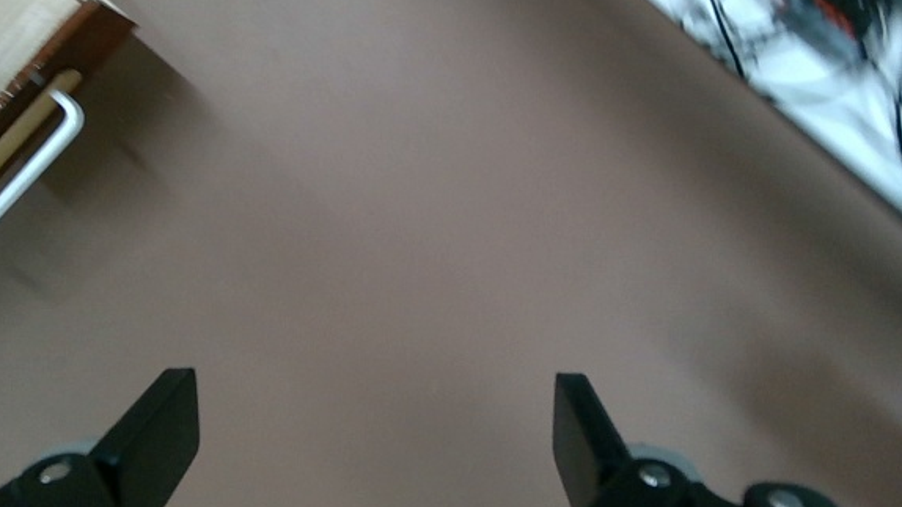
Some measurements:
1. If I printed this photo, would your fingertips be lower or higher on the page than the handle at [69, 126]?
lower
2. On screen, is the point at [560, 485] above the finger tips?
no
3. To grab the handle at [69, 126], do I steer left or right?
left
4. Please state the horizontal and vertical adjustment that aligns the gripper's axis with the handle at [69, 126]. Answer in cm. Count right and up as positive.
(-28, 5)
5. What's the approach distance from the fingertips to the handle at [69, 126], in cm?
34
